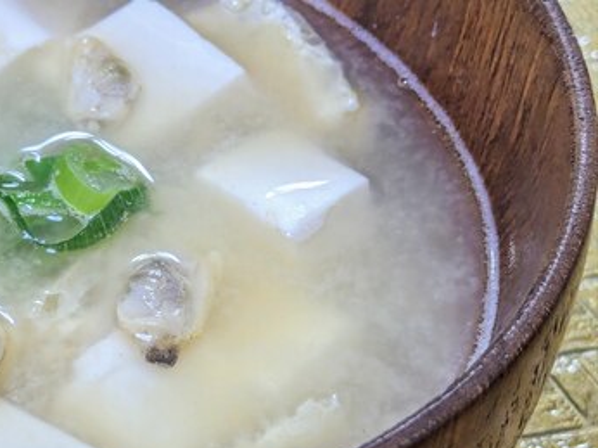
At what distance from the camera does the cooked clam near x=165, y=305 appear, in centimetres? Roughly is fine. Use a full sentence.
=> Looking through the camera, the cooked clam near x=165, y=305 is about 24 cm away.
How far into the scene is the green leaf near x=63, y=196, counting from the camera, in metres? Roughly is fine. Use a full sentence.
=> The green leaf near x=63, y=196 is at a depth of 0.26 m.
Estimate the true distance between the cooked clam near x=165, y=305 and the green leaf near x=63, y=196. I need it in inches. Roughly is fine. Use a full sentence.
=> A straight line from the cooked clam near x=165, y=305 to the green leaf near x=63, y=196 would be 1 in long.
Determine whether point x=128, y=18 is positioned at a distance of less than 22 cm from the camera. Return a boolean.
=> False
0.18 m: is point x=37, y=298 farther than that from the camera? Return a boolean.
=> True
